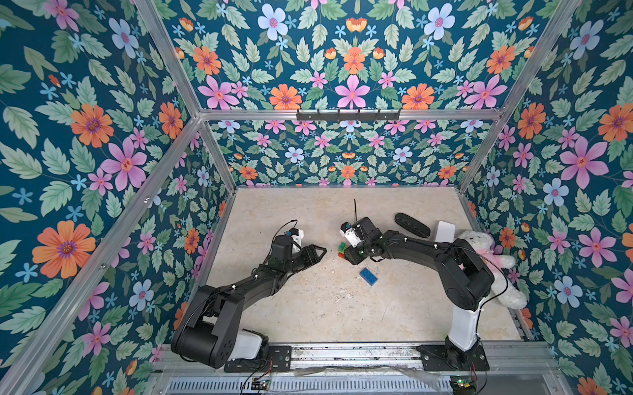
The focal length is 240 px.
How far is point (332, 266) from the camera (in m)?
0.95
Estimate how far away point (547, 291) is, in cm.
78.6
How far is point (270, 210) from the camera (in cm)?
113.4
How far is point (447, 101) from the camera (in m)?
0.93
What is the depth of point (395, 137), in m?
1.05
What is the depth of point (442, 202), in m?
1.18
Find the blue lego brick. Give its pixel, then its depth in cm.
(370, 278), 90.4 cm
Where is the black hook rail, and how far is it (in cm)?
(376, 116), 93.2 cm
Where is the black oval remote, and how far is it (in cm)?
(404, 220), 105.8 cm
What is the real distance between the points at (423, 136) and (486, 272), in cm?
68.3
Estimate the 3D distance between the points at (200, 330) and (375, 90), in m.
0.89
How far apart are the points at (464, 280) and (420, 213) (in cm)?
64.6
